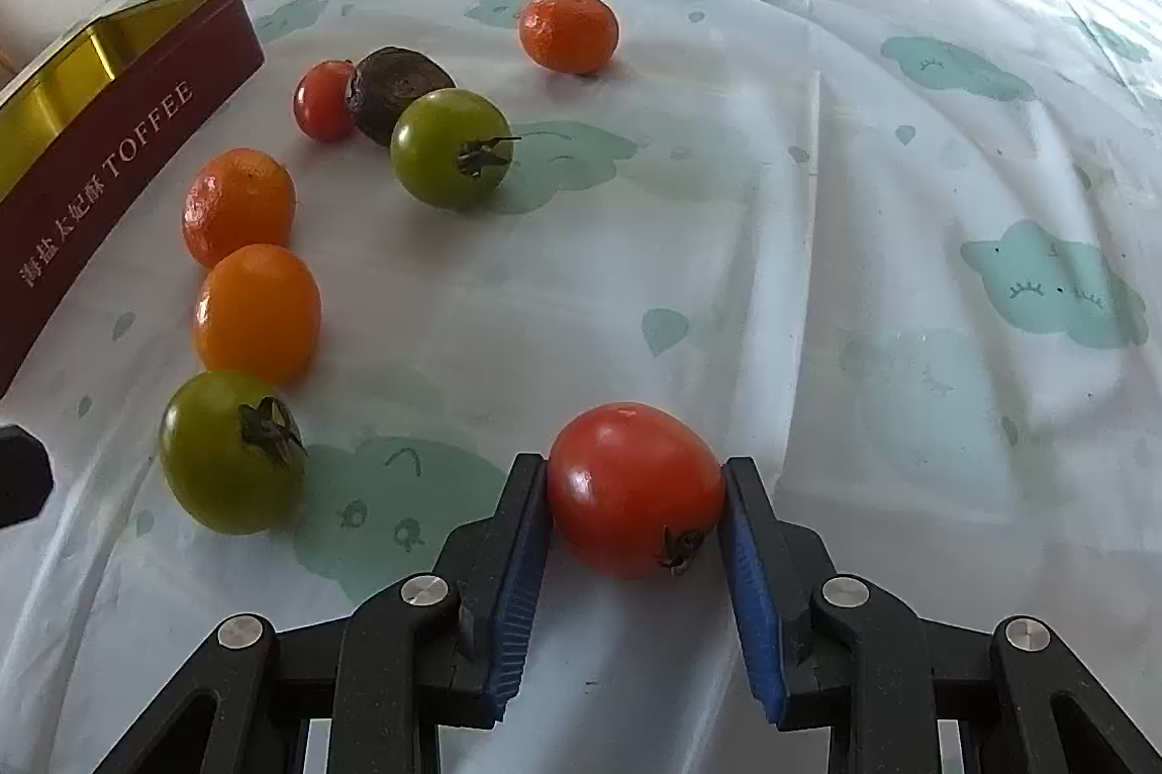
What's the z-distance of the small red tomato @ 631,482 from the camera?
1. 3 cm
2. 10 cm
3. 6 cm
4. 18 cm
2.

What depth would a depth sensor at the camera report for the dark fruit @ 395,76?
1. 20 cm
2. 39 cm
1.

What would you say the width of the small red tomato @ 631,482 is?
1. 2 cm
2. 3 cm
2.

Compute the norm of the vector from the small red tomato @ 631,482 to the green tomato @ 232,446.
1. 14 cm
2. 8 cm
2.

